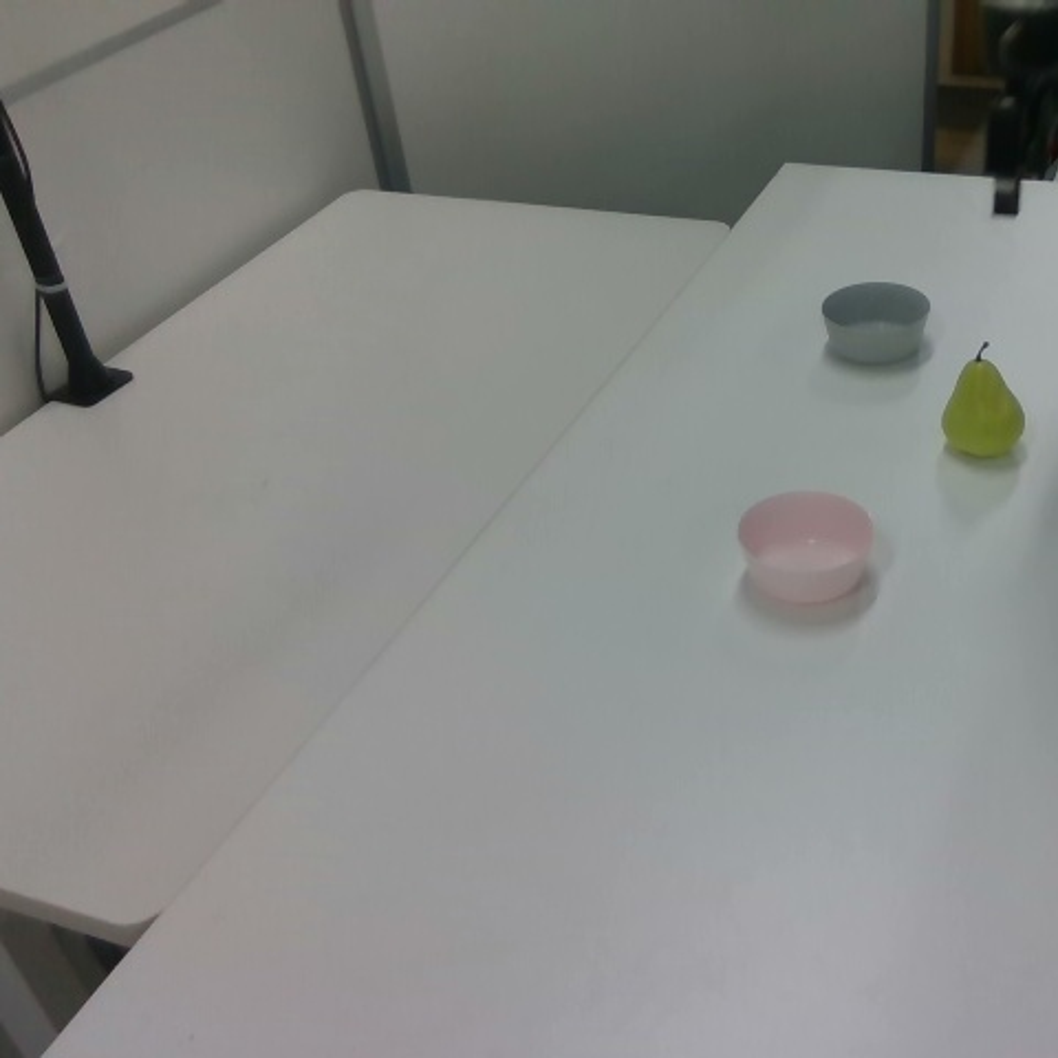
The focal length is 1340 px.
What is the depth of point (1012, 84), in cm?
106.7
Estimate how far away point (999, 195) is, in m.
1.105
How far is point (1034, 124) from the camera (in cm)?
108.4
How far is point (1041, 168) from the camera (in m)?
1.181
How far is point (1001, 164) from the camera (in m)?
1.076
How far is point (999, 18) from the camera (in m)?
1.046
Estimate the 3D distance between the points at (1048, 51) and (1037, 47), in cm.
1.0
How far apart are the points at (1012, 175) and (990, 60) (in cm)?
9.3
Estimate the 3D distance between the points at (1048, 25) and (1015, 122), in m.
0.075
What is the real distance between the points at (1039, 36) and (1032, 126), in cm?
7.3
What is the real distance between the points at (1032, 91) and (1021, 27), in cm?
5.0
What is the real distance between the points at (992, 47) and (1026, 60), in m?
0.030
